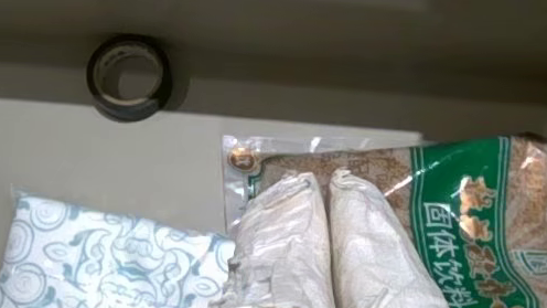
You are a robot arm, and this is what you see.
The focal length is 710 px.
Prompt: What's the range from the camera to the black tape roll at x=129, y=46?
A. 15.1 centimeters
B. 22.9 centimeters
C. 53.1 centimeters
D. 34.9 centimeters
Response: C. 53.1 centimeters

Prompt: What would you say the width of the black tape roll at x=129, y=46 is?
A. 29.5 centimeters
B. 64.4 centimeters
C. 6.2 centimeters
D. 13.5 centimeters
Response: C. 6.2 centimeters

